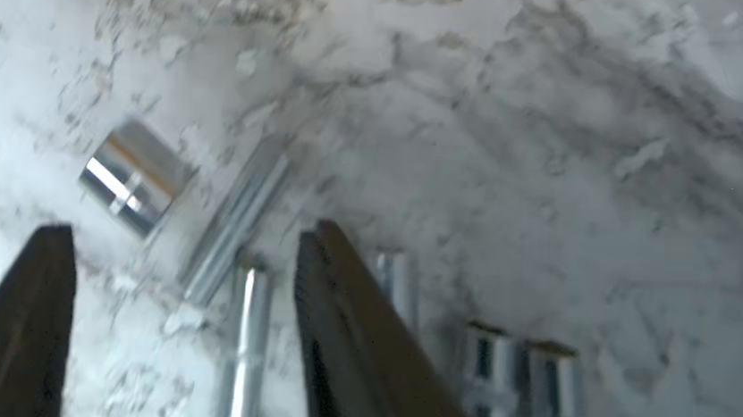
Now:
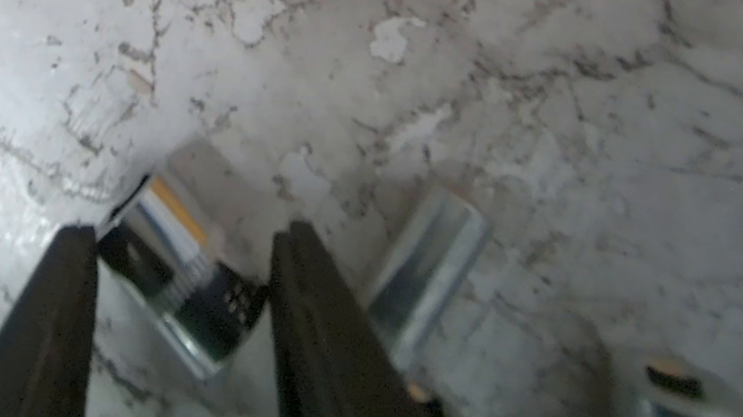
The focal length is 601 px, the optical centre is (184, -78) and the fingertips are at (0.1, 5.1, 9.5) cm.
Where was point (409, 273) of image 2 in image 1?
[246, 194]
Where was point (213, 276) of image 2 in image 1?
[140, 190]
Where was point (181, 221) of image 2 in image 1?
[124, 164]
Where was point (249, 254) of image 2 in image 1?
[161, 183]
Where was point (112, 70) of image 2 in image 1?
[87, 77]
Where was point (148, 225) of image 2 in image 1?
[105, 167]
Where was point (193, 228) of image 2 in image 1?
[130, 168]
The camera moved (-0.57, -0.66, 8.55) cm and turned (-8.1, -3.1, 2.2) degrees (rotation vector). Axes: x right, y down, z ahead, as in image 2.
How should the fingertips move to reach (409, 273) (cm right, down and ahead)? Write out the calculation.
Match in image 1: (246, 194)
Lens distortion: small
With the camera's turn undone = (246, 194) rotated by (8.1, 3.1, -2.2) degrees = (283, 96)
Disparity in y = 96 - 273 = -177 px
Pixels from centre = 96 - (-78) = 174 px
Depth = (focal length * move down - pixels from centre * move ahead) / disparity = (601 * (-0.66) - 174 * 8.55) / (-177) = (-396.66 - 1487.7) / (-177) = -1884.36 / (-177) = 10.6 cm
Right of the camera ~ 4.0 cm
Down from the camera ~ 5.8 cm
From the fingertips = (right, down, depth) - fingertips = (4.0, 5.8, 10.6) - (0.1, 5.1, 9.5) = (3.9, 0.7, 1.1) cm
Between the fingers? maybe
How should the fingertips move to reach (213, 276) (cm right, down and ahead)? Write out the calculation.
Match in image 1: (140, 190)
Lens distortion: small
With the camera's turn undone = (140, 190) rotated by (8.1, 3.1, -2.2) degrees = (182, 94)
Disparity in y = 94 - 276 = -182 px
Pixels from centre = 94 - (-78) = 172 px
Depth = (focal length * move down - pixels from centre * move ahead) / disparity = (601 * (-0.66) - 172 * 8.55) / (-182) = (-396.66 - 1470.6) / (-182) = -1867.26 / (-182) = 10.3 cm
Right of the camera ~ 0.5 cm
Down from the camera ~ 5.7 cm
From the fingertips = (right, down, depth) - fingertips = (0.5, 5.7, 10.3) - (0.1, 5.1, 9.5) = (0.4, 0.6, 0.8) cm
Between the fingers? yes
